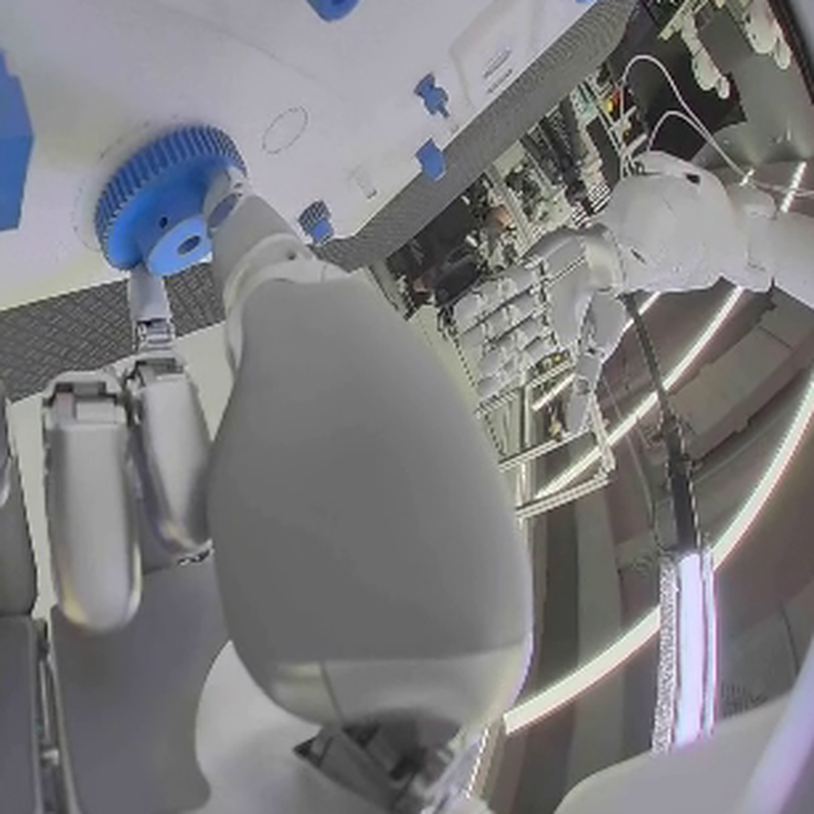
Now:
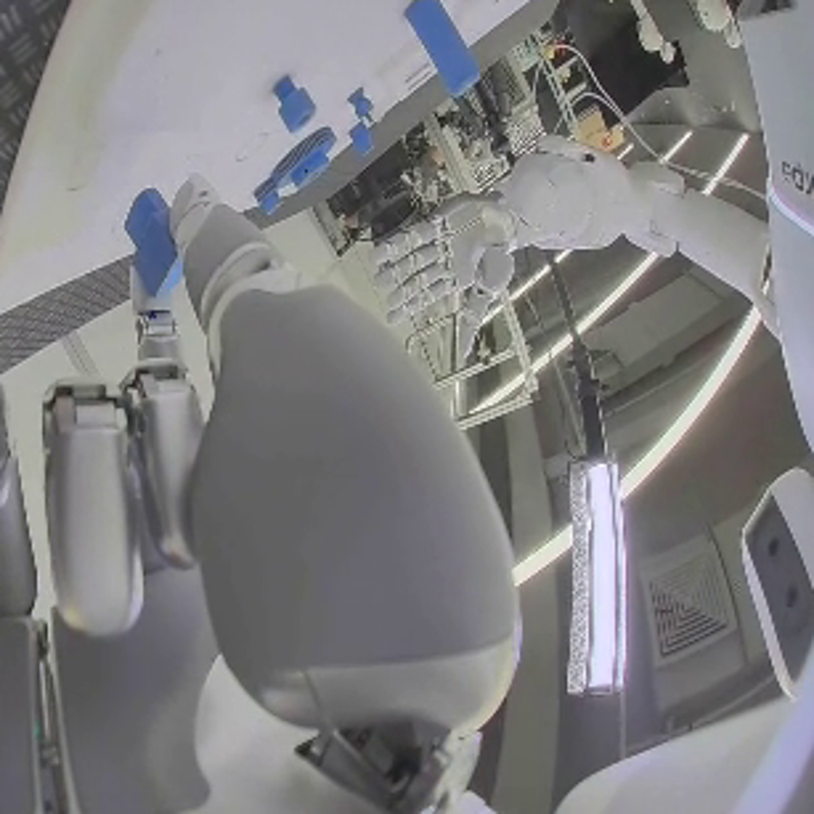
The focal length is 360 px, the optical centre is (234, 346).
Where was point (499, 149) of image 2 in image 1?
[576, 196]
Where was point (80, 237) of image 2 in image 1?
[31, 228]
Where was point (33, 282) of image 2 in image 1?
out of view
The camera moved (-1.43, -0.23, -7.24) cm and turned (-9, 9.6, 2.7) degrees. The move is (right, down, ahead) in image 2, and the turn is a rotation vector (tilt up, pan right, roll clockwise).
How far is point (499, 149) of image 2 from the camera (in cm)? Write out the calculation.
Match in image 1: (576, 196)
Lens distortion: too large to triangulate
Depth: about 68.1 cm
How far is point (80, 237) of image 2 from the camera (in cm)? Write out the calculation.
Match in image 1: (31, 228)
Lens distortion: too large to triangulate
Depth: about 16.4 cm
